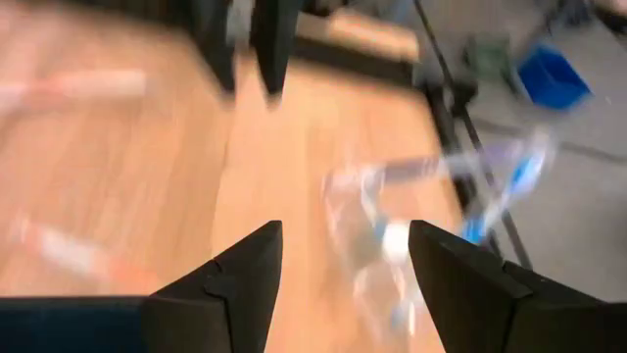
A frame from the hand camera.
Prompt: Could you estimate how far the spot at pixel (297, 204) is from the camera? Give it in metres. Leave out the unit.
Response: 0.324

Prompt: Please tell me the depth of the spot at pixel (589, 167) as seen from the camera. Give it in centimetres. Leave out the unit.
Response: 225.0

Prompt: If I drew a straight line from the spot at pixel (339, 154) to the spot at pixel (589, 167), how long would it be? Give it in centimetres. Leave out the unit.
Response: 269.3

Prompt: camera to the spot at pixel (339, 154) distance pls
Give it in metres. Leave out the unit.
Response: 0.380

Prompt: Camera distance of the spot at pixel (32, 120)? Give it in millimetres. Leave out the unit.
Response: 285

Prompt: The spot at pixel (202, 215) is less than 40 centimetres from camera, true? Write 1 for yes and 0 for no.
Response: 1

